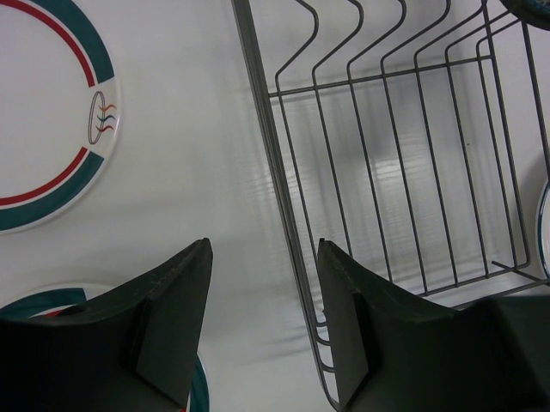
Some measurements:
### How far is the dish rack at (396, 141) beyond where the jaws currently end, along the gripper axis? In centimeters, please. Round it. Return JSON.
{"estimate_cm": 16}

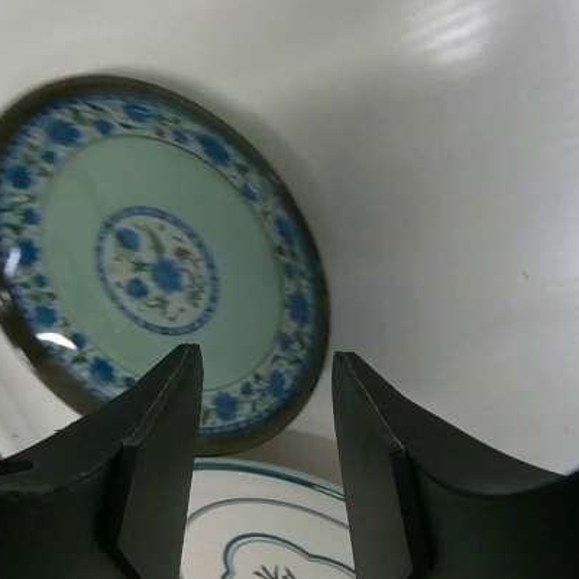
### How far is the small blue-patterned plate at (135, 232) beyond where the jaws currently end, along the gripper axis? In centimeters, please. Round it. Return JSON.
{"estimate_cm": 7}

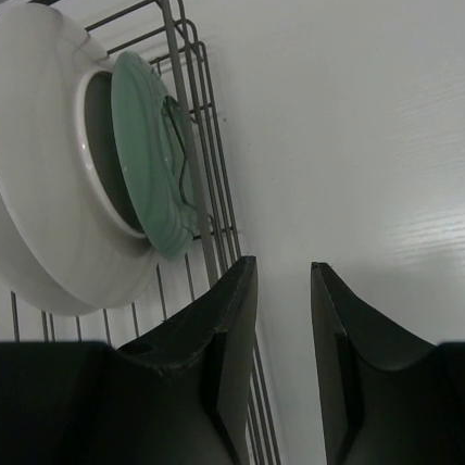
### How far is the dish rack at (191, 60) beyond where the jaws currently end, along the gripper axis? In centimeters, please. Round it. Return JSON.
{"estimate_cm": 25}

